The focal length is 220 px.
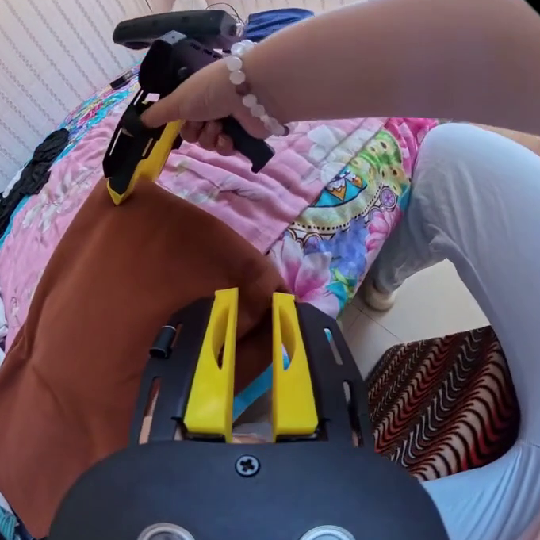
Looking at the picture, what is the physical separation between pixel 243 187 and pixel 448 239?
0.33 metres

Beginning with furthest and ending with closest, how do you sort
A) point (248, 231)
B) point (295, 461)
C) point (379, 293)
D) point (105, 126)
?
point (379, 293), point (105, 126), point (248, 231), point (295, 461)

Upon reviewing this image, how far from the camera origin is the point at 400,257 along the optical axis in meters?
0.52

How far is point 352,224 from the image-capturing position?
0.31 metres

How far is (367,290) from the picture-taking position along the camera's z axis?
80.7 cm

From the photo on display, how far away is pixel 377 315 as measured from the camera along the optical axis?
0.81 metres

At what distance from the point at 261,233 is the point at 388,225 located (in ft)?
0.72

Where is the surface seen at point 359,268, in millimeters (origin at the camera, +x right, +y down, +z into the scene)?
(131, -4, 315)

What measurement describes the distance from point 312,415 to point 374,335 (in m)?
0.84

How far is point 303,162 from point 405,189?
20.9cm

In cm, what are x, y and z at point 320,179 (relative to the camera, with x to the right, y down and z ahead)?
(6.7, -11.9, 27.9)

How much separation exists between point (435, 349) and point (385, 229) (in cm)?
27.7

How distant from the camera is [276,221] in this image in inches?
10.26

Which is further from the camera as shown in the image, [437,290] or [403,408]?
[437,290]

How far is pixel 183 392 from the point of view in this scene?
0.06 meters

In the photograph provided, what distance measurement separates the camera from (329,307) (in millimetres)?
294

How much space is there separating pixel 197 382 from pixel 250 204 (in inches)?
9.02

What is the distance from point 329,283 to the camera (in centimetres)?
30.0

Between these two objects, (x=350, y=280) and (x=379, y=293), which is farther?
(x=379, y=293)

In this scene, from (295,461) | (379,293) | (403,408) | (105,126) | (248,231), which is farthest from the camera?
(379,293)

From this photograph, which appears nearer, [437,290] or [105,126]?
[105,126]

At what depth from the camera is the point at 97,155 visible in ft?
1.52

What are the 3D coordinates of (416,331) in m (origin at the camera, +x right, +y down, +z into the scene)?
(0.584, 0.227, 0.758)
